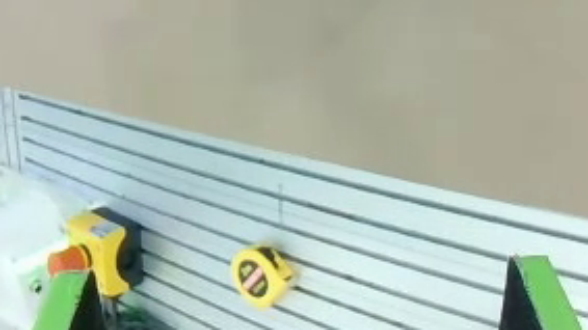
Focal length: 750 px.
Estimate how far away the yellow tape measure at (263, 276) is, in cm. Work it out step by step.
True size ≈ 6.1 cm
Edges: (239, 252), (283, 296)
Size in the image = √((283 - 239)² + (296 - 252)²) = 62 px
Distance from the camera = focal length × true size / size in the image = 750 × 6.1 / 62 = 73.8 cm
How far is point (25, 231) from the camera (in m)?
0.895
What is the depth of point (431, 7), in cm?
40.5
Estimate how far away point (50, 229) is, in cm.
91.0
